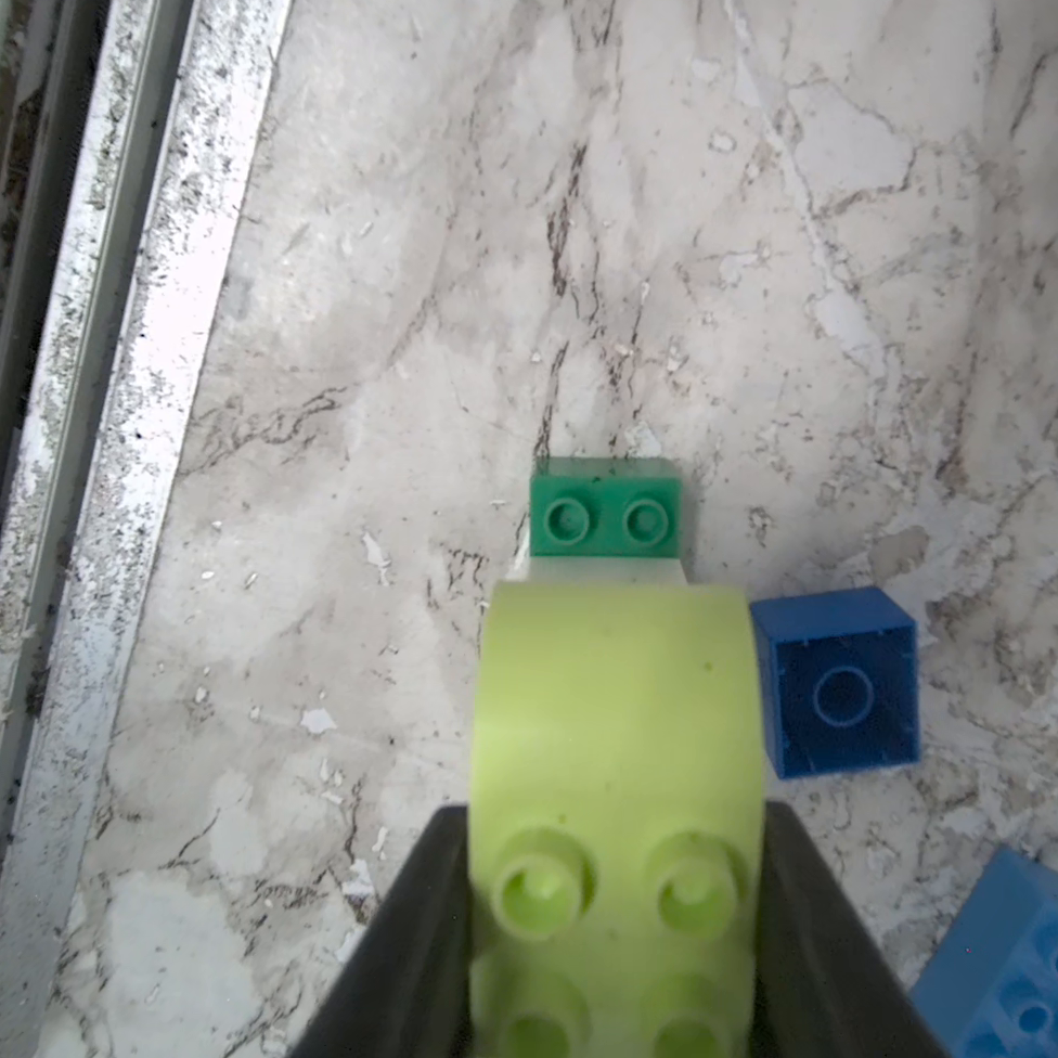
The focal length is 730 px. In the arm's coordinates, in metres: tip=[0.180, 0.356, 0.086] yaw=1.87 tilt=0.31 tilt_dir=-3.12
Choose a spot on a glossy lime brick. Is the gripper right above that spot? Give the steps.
Glossy lime brick: at (617, 695)
Going straight down, the gripper lands at: (597, 854)
Error right in the image ≈ 0.001 m
Error up in the image ≈ 0.026 m
Image right, in the arm's axes = (cos(yaw), sin(yaw)) = (cos(1.87), sin(1.87)) = (-0.295, 0.956)
Image up, in the arm's axes = (-sin(yaw), cos(yaw)) = (-0.956, -0.295)
Move = error right × image right + error up × image up = 0.001 × (-0.295, 0.956) + 0.026 × (-0.956, -0.295) = (-0.025, -0.007) m
New position = tip + move = (0.180, 0.356) + (-0.025, -0.007) = (0.155, 0.349) m
Distance to move = √((-0.025)² + (-0.007)²) = 0.026 m
Lined up (within 0.02 m)? 0.026 ≥ 0.02, so no
